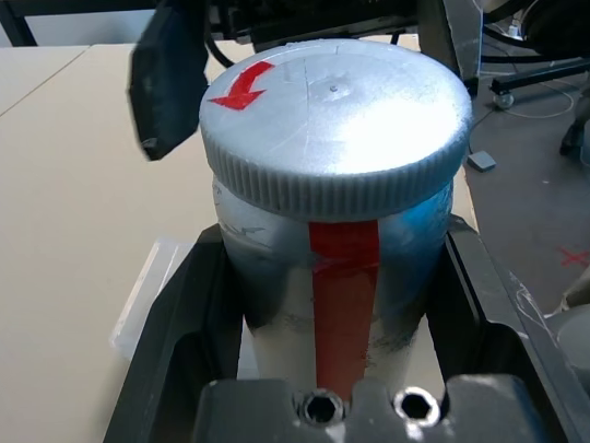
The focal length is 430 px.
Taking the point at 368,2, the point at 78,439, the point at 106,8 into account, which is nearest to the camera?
the point at 368,2

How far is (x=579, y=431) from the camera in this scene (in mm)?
61

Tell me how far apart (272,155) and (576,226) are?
148.4cm

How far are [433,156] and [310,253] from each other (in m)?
0.03

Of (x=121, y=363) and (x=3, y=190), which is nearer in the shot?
(x=121, y=363)

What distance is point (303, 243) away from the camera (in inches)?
3.12

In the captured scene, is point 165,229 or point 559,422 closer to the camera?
point 559,422

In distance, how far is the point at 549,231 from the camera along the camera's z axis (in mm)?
1281

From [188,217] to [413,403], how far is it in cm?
36.0

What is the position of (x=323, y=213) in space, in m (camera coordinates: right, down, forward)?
(0.005, -0.001, 0.072)

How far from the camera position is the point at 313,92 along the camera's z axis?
84mm

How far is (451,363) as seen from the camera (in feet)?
0.31

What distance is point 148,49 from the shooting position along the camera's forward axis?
13.4cm

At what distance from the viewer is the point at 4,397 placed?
0.903 ft

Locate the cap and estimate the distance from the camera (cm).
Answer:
(333, 121), 7.7 cm

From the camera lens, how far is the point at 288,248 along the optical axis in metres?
0.08

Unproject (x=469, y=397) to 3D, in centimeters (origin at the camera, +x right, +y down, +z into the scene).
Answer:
(2.5, 2.6, 6.3)

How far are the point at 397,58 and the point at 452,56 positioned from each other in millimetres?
39
